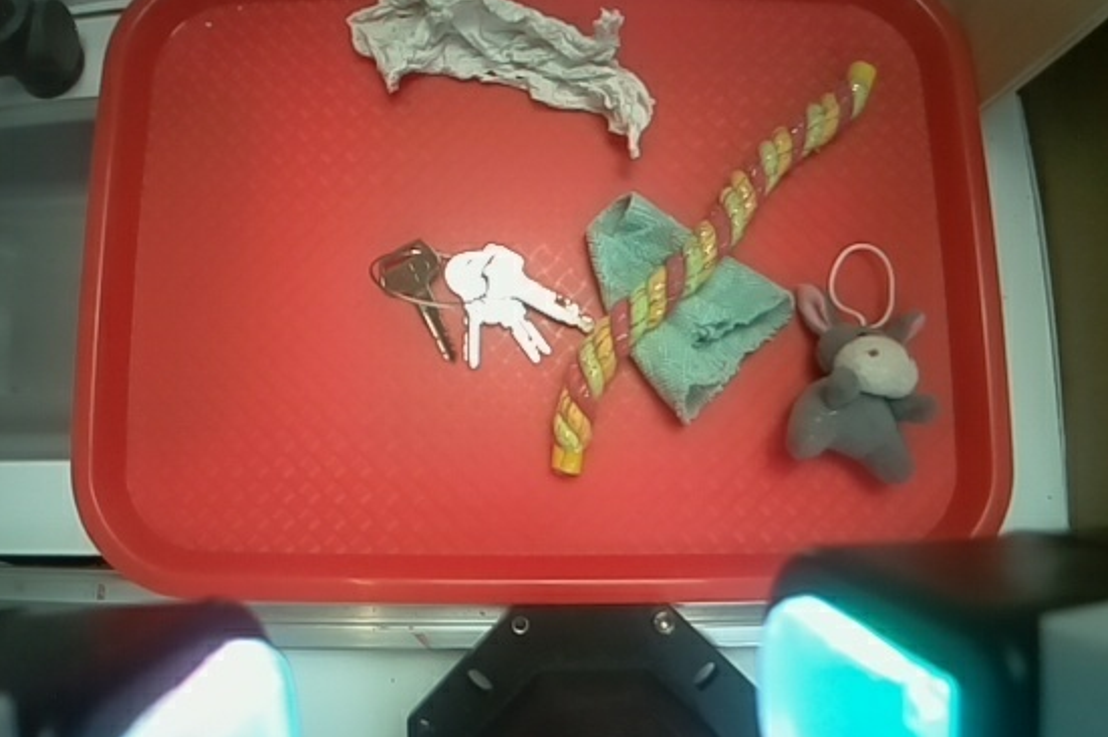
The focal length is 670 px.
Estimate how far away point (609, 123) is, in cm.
30.3
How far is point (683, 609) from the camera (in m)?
0.286
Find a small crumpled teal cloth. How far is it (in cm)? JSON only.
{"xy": [694, 333], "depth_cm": 28.0}
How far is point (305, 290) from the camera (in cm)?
29.7
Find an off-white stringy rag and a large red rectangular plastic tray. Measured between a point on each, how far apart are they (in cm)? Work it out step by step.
Off-white stringy rag: at (504, 41), depth ~ 30.1 cm
Large red rectangular plastic tray: at (281, 484), depth ~ 28.9 cm
Offset across the image ~ 22.5 cm
Depth offset = 30.1 - 28.9 = 1.2 cm
Distance = sqrt(offset across the image**2 + depth offset**2) = sqrt(22.5**2 + 1.2**2) = 22.5 cm
